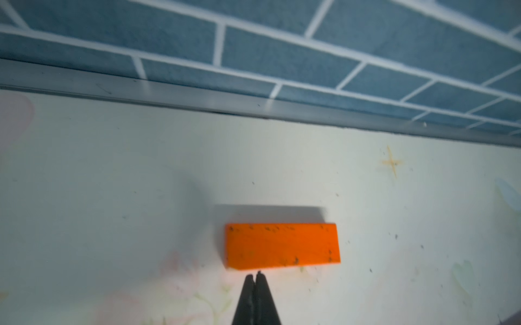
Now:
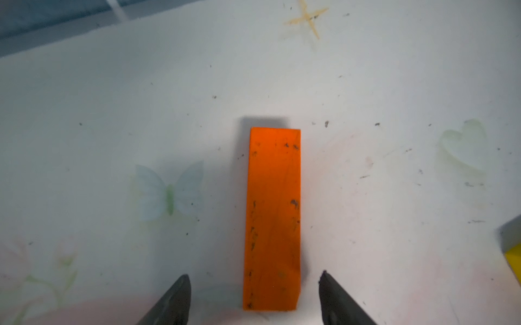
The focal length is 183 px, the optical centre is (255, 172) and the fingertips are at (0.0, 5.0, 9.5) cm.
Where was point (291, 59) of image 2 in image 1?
[380, 186]
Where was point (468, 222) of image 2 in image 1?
out of view
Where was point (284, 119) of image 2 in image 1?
[373, 225]
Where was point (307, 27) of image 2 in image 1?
[391, 169]
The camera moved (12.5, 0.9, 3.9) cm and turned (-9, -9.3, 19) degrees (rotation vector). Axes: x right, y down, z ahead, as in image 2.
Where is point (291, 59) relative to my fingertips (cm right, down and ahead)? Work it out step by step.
In image 1: (380, 186)
Lens distortion: small
With the camera's turn undone = (380, 186) rotated by (9, 9.3, -19) degrees = (424, 104)
Disparity in x = 424 − 291 = 133 px
Pixels from centre = 424 − 255 = 169 px
Depth = (focal length × move right − pixels from centre × move ahead) ÷ disparity = (183 × 12.5 − 169 × 3.9) ÷ 133 = (2287.5 − 659.1) ÷ 133 = 1628.4 ÷ 133 = 12.2 cm
Right of the camera ≈ 2.4 cm
Down from the camera ≈ -7.0 cm
Offset = (right, down, depth) − fingertips = (2.4, -7.0, 12.2) − (0.0, 5.0, 9.5) = (2.4, -12.0, 2.7) cm
Between the fingers? no
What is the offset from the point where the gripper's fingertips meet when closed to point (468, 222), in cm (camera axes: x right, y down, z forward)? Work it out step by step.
In image 1: out of view, so can't triangulate
Depth ≈ 11.1 cm
Right of the camera ≈ 13.0 cm
Down from the camera ≈ 2.8 cm
Offset = (right, down, depth) − fingertips = (13.0, 2.8, 11.1) − (0.0, 5.0, 9.5) = (13.0, -2.2, 1.6) cm
Between the fingers? no
